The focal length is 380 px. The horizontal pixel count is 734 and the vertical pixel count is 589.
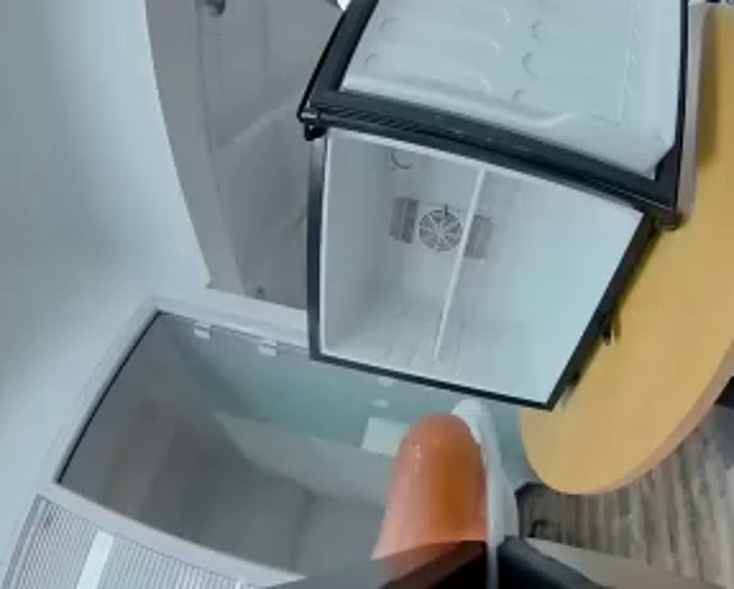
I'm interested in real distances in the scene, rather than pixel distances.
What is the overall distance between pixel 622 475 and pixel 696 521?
3.349ft

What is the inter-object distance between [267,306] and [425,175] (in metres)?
1.35

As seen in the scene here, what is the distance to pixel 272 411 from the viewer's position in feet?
7.27

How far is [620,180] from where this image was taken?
372mm

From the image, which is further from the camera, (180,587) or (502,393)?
(180,587)

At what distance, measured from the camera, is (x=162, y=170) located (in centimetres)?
159.2

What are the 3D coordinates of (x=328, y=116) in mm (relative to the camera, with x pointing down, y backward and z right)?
(-199, -442, -50)

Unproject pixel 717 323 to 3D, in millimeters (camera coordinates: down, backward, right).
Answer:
(19, -273, 335)

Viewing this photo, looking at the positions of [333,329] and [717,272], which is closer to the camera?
[717,272]

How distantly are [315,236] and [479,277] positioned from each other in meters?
0.36

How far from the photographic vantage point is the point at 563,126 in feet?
1.23

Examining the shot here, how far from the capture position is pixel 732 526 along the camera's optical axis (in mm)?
667

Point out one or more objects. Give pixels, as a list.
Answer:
- sausage (430, 490)

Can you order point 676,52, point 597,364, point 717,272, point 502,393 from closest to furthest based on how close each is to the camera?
1. point 717,272
2. point 676,52
3. point 597,364
4. point 502,393

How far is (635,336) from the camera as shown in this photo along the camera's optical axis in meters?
0.44

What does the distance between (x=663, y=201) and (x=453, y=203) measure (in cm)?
38.9

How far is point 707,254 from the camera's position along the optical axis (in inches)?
12.43

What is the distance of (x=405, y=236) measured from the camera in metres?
0.77
